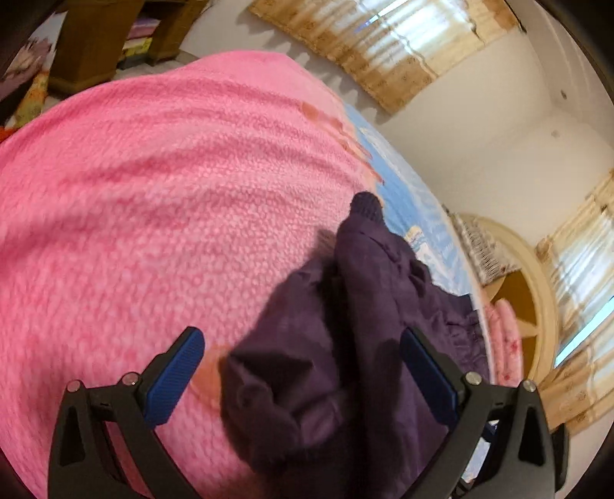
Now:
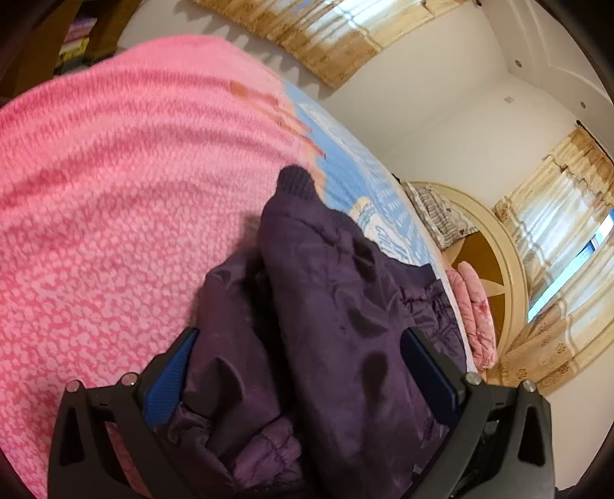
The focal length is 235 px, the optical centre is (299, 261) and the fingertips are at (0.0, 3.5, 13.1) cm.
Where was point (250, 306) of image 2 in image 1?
[322, 303]
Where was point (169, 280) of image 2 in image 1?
[258, 272]
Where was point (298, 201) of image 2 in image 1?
[370, 222]
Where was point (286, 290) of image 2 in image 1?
[359, 291]
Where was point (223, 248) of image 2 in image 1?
[301, 254]
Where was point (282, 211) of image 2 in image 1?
[357, 229]
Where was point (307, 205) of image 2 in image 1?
[377, 227]
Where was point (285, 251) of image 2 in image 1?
[360, 261]
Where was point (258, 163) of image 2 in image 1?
[329, 184]
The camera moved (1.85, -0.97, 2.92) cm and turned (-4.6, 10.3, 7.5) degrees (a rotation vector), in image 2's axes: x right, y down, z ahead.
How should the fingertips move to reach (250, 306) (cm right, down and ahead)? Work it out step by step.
Match in image 1: (322, 303)
Lens distortion: small
Corrected for the turn = (322, 303) rotated by (4.6, -10.3, -7.5) degrees = (284, 283)
Parallax in x = 284 − 250 = 34 px
Pixels from centre = 284 − 299 = -15 px
Depth = (focal length × move right − pixels from centre × move ahead) ÷ parallax = (235 × 1.85 − (-15) × 2.92) ÷ 34 = (434.75 − (-43.8)) ÷ 34 = 478.55 ÷ 34 = 14.1 cm
Right of the camera = (x − centre x) × depth ÷ focal length = (250 − 299) × 14.1 ÷ 235 = -2.9 cm
Down from the camera = (y − centre y) × depth ÷ focal length = (306 − 261) × 14.1 ÷ 235 = 2.7 cm
From the fingertips = (right, down, depth) − fingertips = (-2.9, 2.7, 14.1) − (0.0, 3.5, 13.1) = (-2.9, -0.8, 1.0) cm
Between the fingers? maybe
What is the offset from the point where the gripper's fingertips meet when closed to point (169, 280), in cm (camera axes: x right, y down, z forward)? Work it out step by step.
Match in image 1: (258, 272)
Lens distortion: too large to triangulate
Depth ≈ 11.4 cm
Right of the camera ≈ -7.1 cm
Down from the camera ≈ 1.0 cm
From the fingertips = (right, down, depth) − fingertips = (-7.1, 1.0, 11.4) − (0.0, 3.5, 13.1) = (-7.1, -2.5, -1.7) cm
Between the fingers? no
